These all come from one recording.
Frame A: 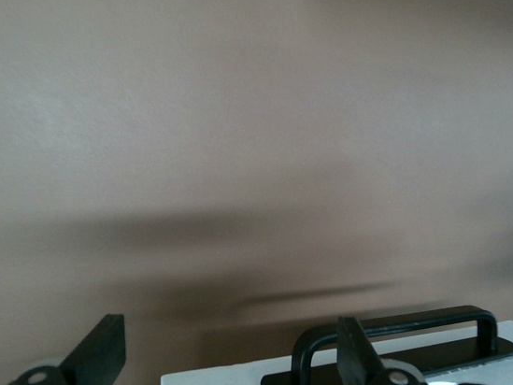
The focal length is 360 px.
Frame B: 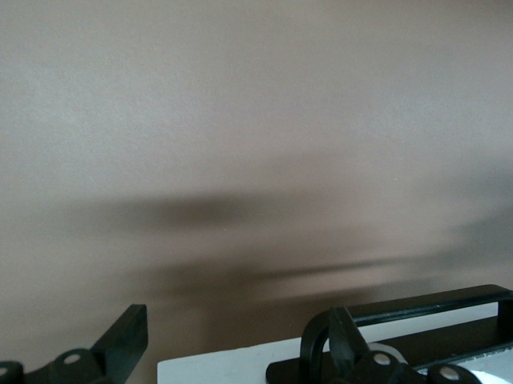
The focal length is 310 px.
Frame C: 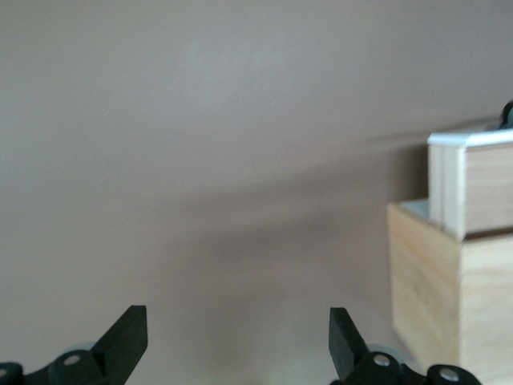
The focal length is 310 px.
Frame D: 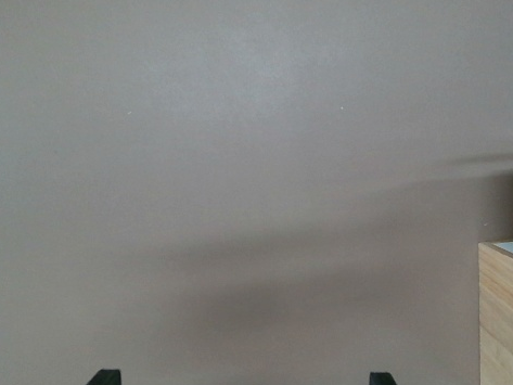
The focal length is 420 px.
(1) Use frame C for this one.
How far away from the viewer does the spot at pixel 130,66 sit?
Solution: The spot at pixel 130,66 sits about 483 mm away.
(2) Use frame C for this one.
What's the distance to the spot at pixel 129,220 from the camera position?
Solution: The camera is 543 mm from the spot at pixel 129,220.
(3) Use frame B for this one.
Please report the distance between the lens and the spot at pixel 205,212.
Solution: 294 mm, roughly.
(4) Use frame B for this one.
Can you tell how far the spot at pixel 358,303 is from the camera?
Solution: The camera is 373 mm from the spot at pixel 358,303.
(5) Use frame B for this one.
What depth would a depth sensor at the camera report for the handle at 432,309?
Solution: The handle at 432,309 sits about 189 mm away.
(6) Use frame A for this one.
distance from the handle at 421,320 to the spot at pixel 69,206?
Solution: Somewhere around 288 mm.
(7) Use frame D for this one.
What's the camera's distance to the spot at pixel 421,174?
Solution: I'd say 557 mm.
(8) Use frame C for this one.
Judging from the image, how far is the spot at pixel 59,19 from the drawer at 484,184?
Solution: Somewhere around 644 mm.
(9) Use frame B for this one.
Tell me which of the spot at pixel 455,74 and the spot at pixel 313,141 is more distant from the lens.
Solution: I think the spot at pixel 455,74.
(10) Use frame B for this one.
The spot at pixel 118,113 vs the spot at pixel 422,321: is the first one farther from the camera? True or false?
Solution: true
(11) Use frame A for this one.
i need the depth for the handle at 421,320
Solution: I'd say 252 mm.
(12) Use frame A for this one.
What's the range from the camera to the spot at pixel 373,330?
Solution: About 239 mm from the camera.
